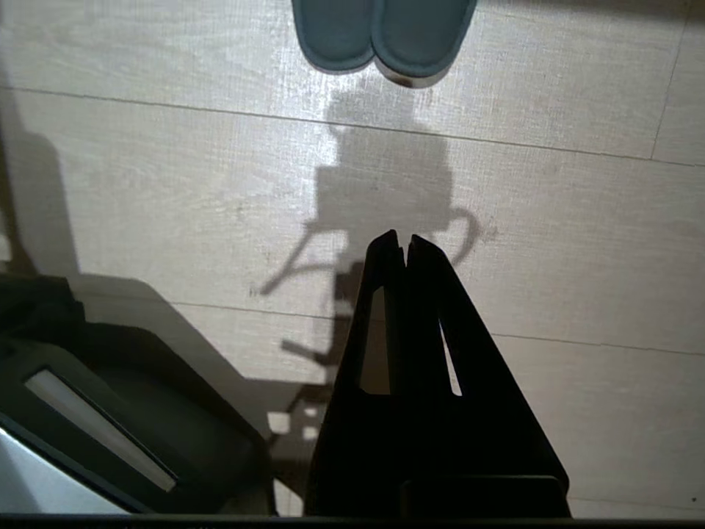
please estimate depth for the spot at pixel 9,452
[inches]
10 in
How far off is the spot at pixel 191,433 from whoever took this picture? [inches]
17 in
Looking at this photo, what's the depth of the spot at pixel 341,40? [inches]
17 in
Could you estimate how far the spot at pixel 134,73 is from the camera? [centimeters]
44 cm
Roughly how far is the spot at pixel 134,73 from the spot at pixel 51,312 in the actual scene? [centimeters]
24 cm
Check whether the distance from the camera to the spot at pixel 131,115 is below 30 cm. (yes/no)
no
